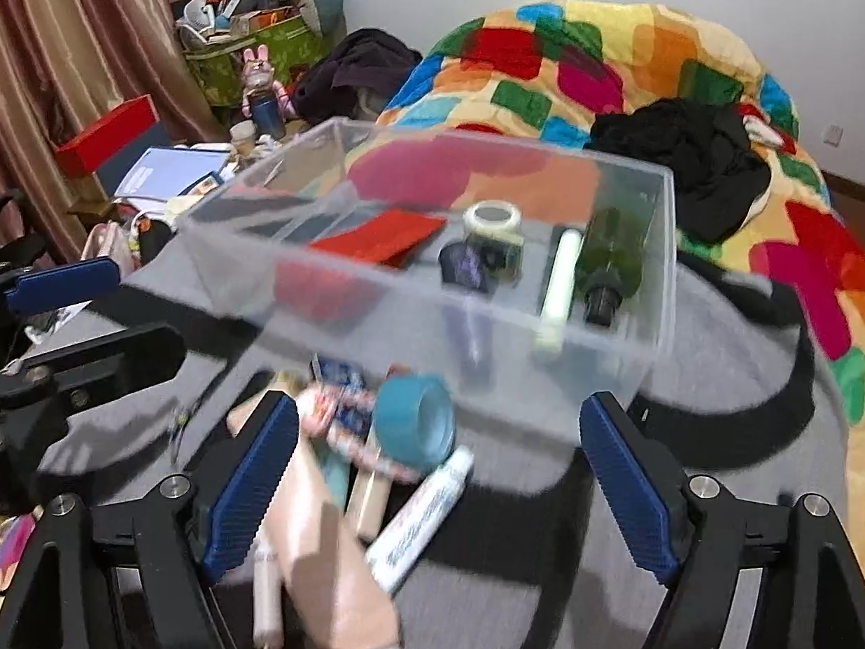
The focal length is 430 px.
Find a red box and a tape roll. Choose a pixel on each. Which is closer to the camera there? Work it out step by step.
Red box: pixel (131, 118), depth ≈ 87.2 cm
Tape roll: pixel (493, 215), depth ≈ 29.0 cm
Comparison: 29.0 < 87.2
Answer: tape roll
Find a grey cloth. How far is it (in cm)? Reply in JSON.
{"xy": [469, 620], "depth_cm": 12.6}
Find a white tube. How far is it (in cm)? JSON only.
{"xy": [392, 557], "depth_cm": 13.8}
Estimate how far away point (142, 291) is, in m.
0.282
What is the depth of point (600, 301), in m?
0.215
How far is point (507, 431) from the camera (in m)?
0.192
